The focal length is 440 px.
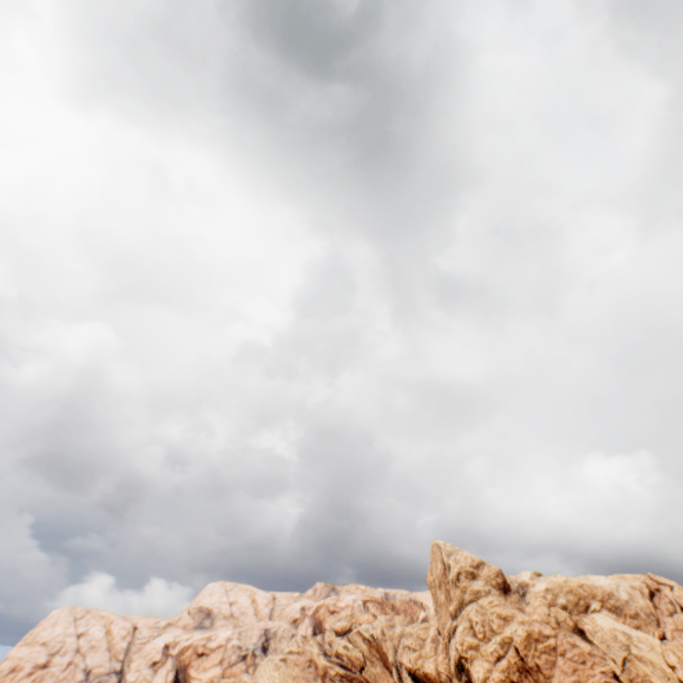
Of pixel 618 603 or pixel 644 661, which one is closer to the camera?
pixel 644 661

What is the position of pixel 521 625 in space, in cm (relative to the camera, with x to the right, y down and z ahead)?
(2533, 4092, 5748)

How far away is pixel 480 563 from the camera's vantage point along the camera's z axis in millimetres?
68501

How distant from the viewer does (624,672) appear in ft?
174

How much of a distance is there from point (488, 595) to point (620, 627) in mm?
19958

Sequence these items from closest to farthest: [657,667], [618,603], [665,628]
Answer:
[657,667]
[665,628]
[618,603]

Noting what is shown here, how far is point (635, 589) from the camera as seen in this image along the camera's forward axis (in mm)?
68660

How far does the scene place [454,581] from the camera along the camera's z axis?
219ft

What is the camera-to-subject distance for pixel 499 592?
216 feet

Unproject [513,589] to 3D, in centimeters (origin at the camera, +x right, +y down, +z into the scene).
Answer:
(2853, 4238, 6820)

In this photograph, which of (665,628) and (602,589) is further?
(602,589)

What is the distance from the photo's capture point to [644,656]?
2170 inches

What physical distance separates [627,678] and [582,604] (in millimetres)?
11871

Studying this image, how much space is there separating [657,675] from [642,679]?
2.46 metres

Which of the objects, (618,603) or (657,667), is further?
(618,603)

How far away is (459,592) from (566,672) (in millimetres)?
17558

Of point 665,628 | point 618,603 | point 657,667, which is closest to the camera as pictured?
point 657,667

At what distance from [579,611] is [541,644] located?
15.3m

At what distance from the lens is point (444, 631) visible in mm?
63962

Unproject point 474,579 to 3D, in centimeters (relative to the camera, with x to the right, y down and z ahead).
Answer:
(2144, 3937, 6644)

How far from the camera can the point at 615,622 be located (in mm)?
61614

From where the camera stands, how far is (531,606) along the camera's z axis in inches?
2538

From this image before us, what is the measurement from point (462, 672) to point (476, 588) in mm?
11242
